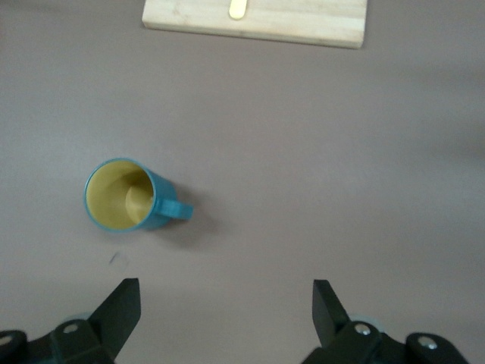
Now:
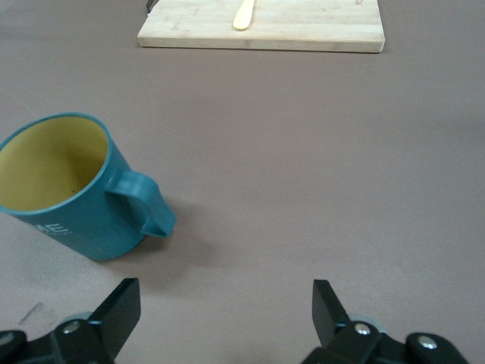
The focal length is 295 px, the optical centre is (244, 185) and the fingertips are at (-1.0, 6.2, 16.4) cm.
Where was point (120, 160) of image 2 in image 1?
[160, 188]
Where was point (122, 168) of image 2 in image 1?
[162, 196]
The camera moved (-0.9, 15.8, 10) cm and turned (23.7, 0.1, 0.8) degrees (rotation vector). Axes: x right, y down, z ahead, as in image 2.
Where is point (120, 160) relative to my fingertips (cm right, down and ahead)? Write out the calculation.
Same point in image 1: (160, 188)
Lens distortion: small
With the camera's turn undone = (160, 188) rotated by (-23.7, -0.1, -0.8) degrees = (152, 319)
Parallax in y = 319 - 160 = 159 px
Pixels from centre = 319 - 185 = 134 px
Depth = (focal length * move down - pixels from centre * move ahead) / parallax = (295 * 15.8 - 134 * 10) / 159 = (4661 - 1340) / 159 = 3321 / 159 = 20.9 cm
Right of the camera = (x - centre x) * depth / focal length = (120 - 244) * 20.9 / 295 = -8.8 cm
Down from the camera = (y - centre y) * depth / focal length = (160 - 185) * 20.9 / 295 = -1.8 cm
From the fingertips = (right, down, depth) - fingertips = (-8.8, -1.8, 20.9) - (-1.0, 6.2, 16.4) = (-7.8, -8.0, 4.5) cm
Between the fingers? no
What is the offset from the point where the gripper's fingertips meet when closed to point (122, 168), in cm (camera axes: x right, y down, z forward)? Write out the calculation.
Same point in image 1: (162, 196)
Lens distortion: small
With the camera's turn undone = (162, 196) rotated by (-23.7, -0.1, -0.8) degrees = (153, 329)
Parallax in y = 329 - 168 = 161 px
Pixels from centre = 329 - 185 = 144 px
Depth = (focal length * move down - pixels from centre * move ahead) / parallax = (295 * 15.8 - 144 * 10) / 161 = (4661 - 1440) / 161 = 3221 / 161 = 20.0 cm
Right of the camera = (x - centre x) * depth / focal length = (122 - 244) * 20.0 / 295 = -8.3 cm
Down from the camera = (y - centre y) * depth / focal length = (168 - 185) * 20.0 / 295 = -1.2 cm
From the fingertips = (right, down, depth) - fingertips = (-8.3, -1.2, 20.0) - (-1.0, 6.2, 16.4) = (-7.3, -7.4, 3.6) cm
Between the fingers? no
